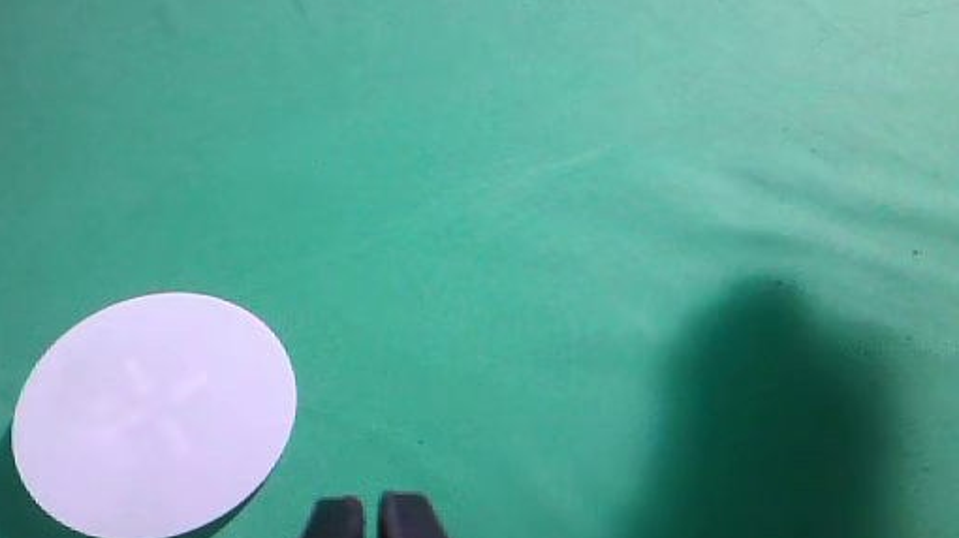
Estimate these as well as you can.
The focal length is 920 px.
need width of the round white plate
(Unit: inches) Answer: approx. 4.6 inches
The round white plate is how far from the camera? (Unit: inches) Answer: approx. 15.1 inches
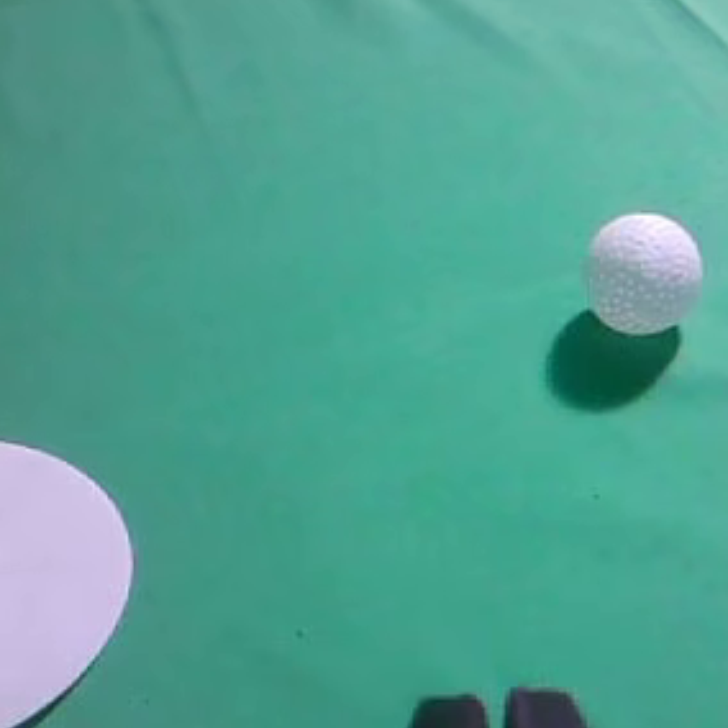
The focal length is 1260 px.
need width of the ball
(Unit: inches) Answer: approx. 1.4 inches
The ball is how far from the camera? (Unit: inches) Answer: approx. 15.6 inches
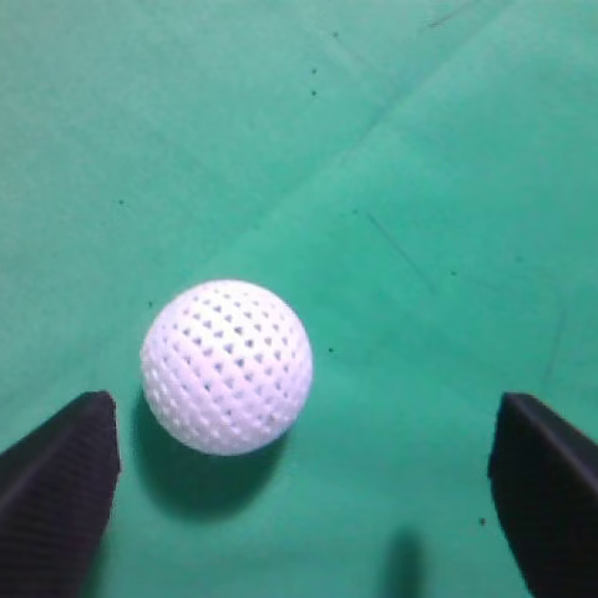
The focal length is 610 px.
The ball is how far from the camera? (Unit: inches) Answer: approx. 4.9 inches
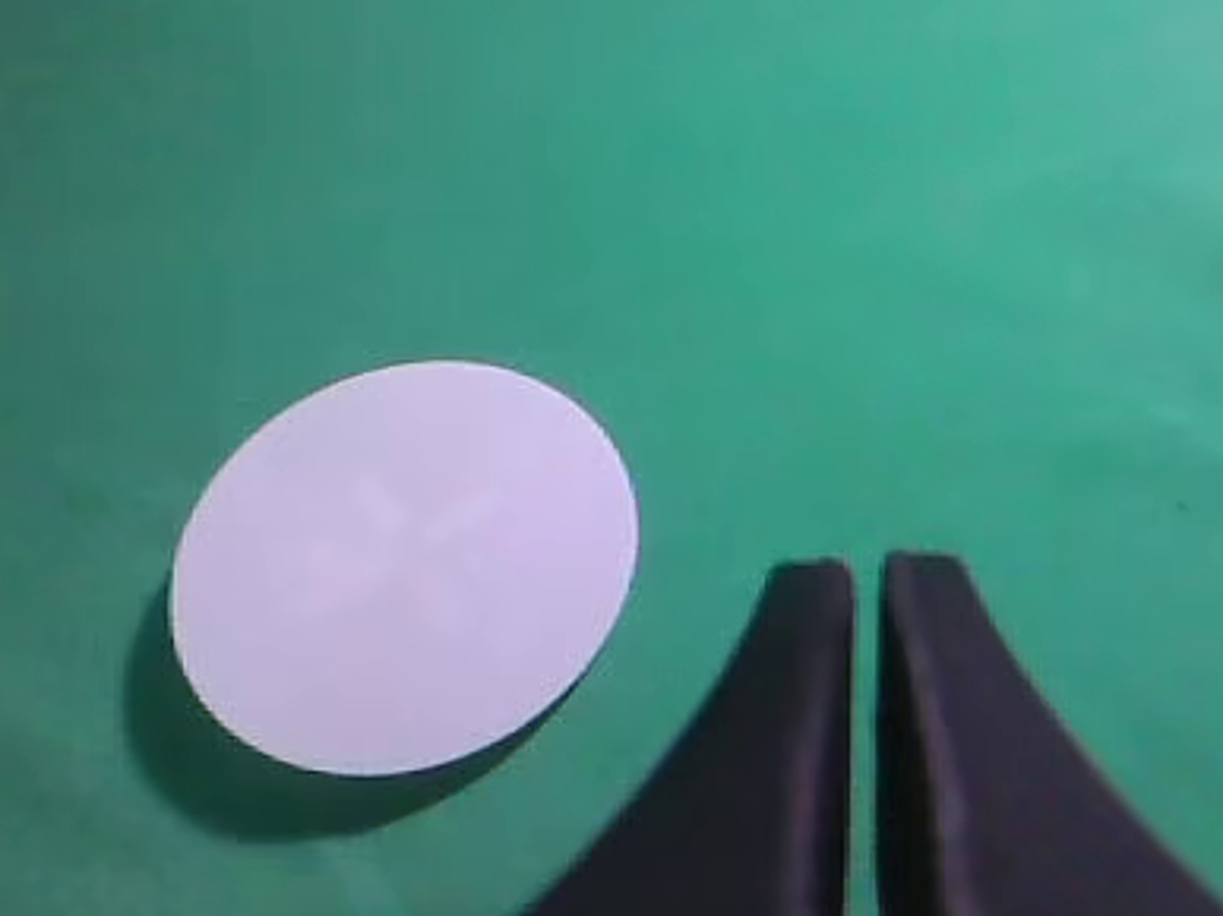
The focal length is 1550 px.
The round white plate is how far from the camera? (Unit: inches) Answer: approx. 15.8 inches
